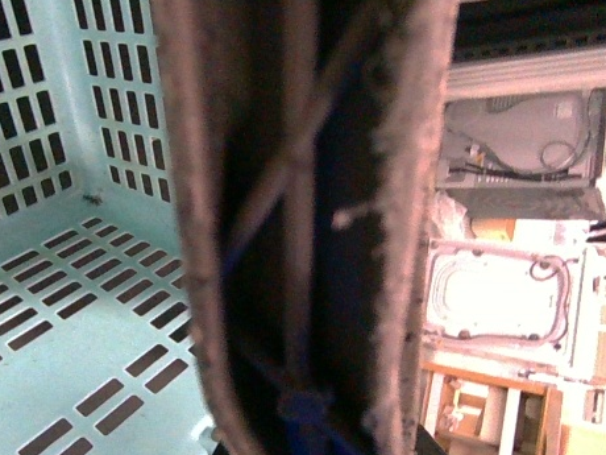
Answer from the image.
which farther the surface at x=94, y=194 vs the surface at x=125, y=329	the surface at x=94, y=194
distance the surface at x=507, y=60 to the surface at x=37, y=118	25.9 inches
the surface at x=40, y=365 camera distance	10.1 inches
camera range gap the surface at x=507, y=60 over the surface at x=37, y=118	18.0 inches
the surface at x=24, y=144 depth estimate	12.1 inches
